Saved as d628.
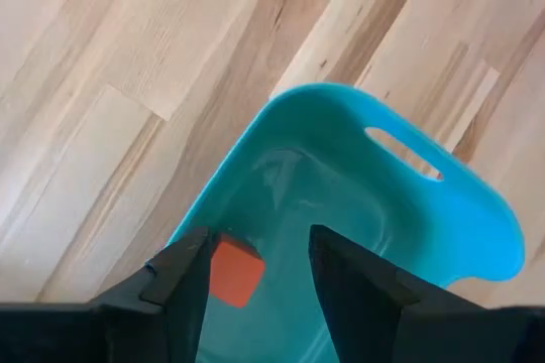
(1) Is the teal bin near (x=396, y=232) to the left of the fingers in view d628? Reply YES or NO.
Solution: NO.
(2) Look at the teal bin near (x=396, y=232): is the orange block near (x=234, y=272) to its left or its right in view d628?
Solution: Left.
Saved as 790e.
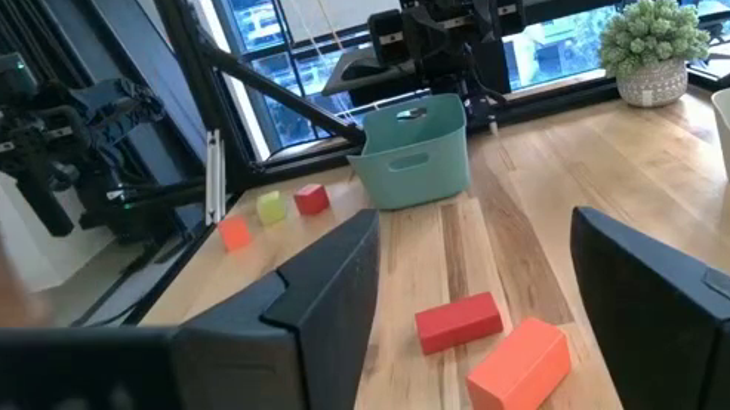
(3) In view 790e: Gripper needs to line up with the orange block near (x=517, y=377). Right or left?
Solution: Right.
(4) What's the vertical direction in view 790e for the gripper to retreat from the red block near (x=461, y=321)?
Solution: Up.
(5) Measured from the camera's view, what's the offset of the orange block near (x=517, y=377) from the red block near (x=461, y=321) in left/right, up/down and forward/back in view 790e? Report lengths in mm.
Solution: Right: 28 mm / down: 5 mm / back: 73 mm.
